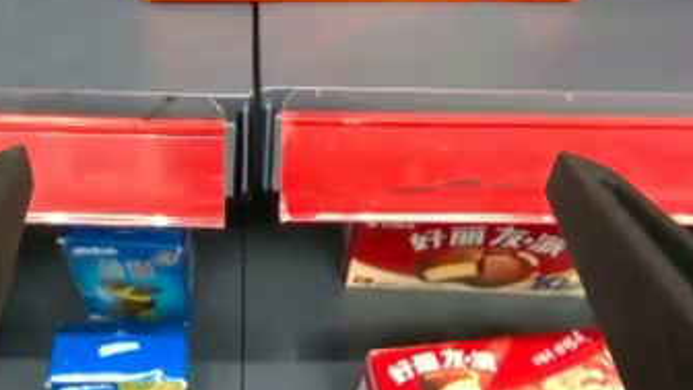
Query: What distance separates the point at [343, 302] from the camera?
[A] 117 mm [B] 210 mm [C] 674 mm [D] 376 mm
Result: C
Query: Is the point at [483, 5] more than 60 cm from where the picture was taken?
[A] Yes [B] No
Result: B
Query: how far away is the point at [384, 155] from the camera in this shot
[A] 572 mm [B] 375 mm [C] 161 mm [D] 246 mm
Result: D
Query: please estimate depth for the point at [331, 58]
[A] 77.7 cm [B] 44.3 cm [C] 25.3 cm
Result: C
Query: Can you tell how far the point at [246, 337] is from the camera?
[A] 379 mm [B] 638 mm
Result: B
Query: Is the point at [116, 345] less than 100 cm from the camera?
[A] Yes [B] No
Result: A
